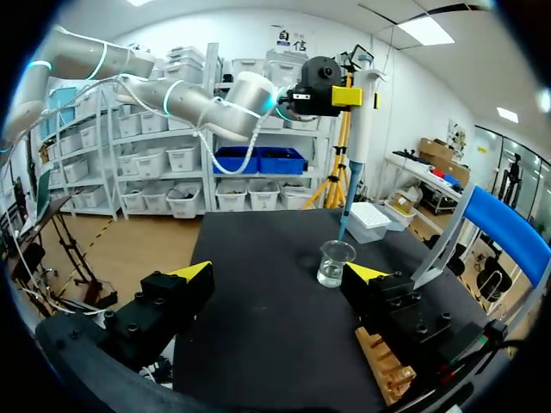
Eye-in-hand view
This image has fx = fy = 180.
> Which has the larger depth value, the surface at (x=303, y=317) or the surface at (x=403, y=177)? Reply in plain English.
Ranking the surface at (x=303, y=317) and the surface at (x=403, y=177) by depth, the farther comes out as the surface at (x=403, y=177).
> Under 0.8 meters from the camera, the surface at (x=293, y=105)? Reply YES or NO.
YES
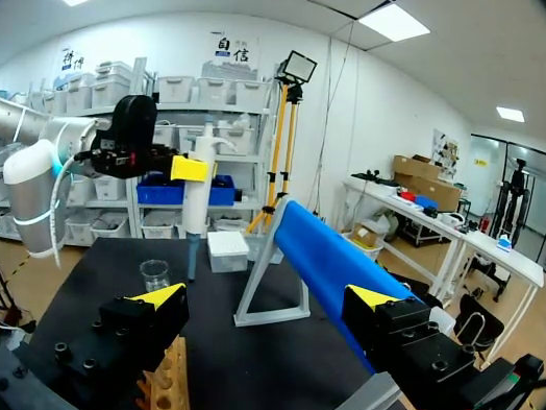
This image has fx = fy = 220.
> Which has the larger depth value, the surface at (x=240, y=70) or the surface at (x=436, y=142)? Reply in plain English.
Ranking the surface at (x=240, y=70) and the surface at (x=436, y=142) by depth, the farther comes out as the surface at (x=436, y=142).
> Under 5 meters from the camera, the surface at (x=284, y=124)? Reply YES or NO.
YES
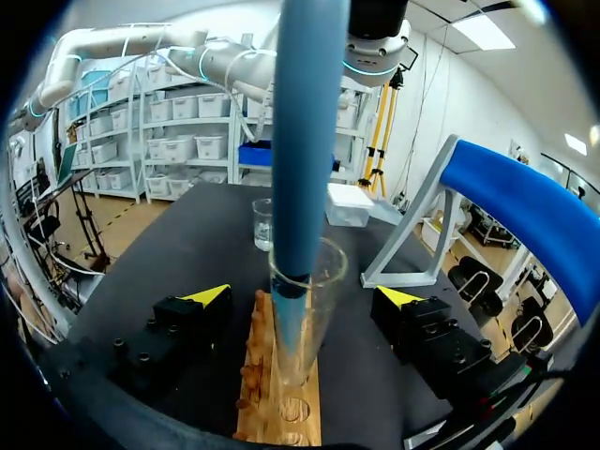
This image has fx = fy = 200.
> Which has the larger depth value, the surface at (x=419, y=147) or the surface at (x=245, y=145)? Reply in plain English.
Ranking the surface at (x=419, y=147) and the surface at (x=245, y=145) by depth, the farther comes out as the surface at (x=419, y=147).
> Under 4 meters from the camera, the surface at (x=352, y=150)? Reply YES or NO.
YES
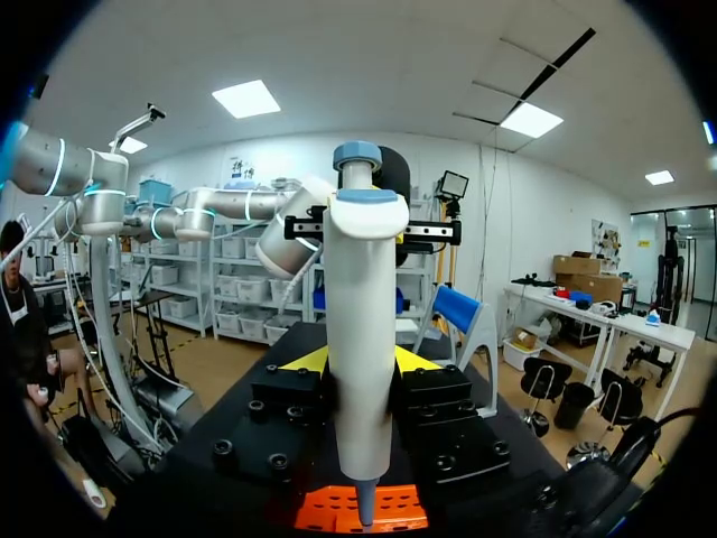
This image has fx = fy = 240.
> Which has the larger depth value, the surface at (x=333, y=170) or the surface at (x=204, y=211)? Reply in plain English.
Ranking the surface at (x=333, y=170) and the surface at (x=204, y=211) by depth, the farther comes out as the surface at (x=333, y=170).
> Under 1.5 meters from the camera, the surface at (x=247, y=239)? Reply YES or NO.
NO
